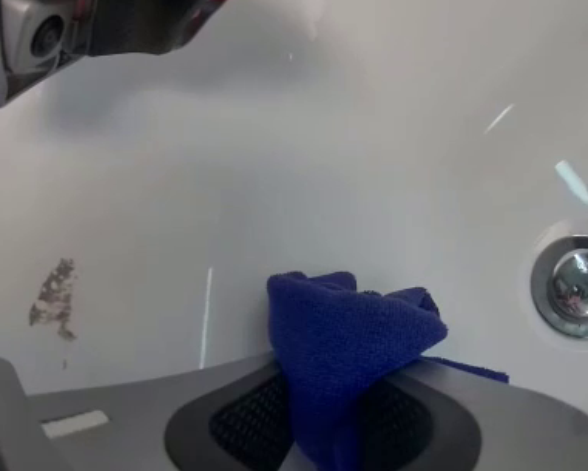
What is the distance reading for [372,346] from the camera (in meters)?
0.076

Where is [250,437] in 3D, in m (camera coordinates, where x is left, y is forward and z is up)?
(0.018, 0.067, -0.071)

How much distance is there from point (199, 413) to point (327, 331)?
0.163ft

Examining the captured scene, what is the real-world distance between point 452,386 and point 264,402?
65 millimetres

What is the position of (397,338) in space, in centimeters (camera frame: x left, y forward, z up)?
(-3.7, 7.6, -3.9)

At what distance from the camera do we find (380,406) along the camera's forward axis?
69mm

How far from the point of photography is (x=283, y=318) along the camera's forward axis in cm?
9.3

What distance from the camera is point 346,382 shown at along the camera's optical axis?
0.240 feet

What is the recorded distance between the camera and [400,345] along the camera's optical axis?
7.5 centimetres

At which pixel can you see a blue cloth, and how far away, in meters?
[346,331], 0.080 meters

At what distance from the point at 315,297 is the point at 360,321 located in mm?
19

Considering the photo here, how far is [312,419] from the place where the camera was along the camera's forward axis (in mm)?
76

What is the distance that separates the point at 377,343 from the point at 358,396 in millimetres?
21

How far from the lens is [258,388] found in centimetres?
7.2

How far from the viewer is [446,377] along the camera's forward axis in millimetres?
60
